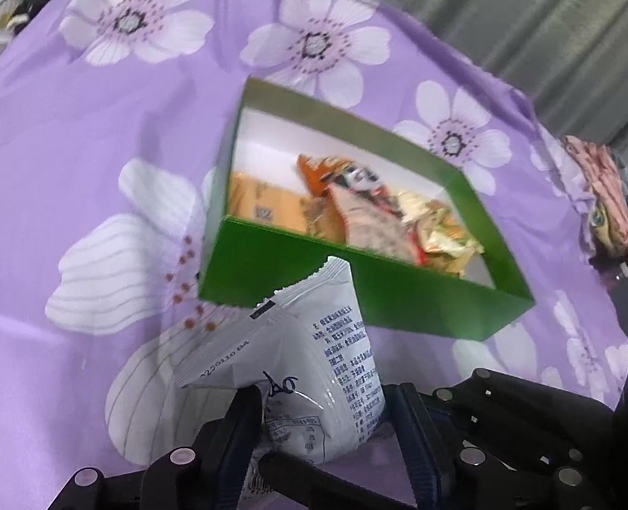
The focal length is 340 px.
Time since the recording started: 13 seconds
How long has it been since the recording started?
It has been 13 seconds since the recording started.
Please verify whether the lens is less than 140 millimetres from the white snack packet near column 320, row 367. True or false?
True
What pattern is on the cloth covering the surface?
It has a pattern of large white flowers.
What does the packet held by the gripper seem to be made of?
Thin plastic film
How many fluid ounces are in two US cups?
16 fluid ounces
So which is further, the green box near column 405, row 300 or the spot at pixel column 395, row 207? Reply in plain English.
The spot at pixel column 395, row 207, it's more distant.
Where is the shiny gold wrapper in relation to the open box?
The shiny gold wrapper is inside the open box.
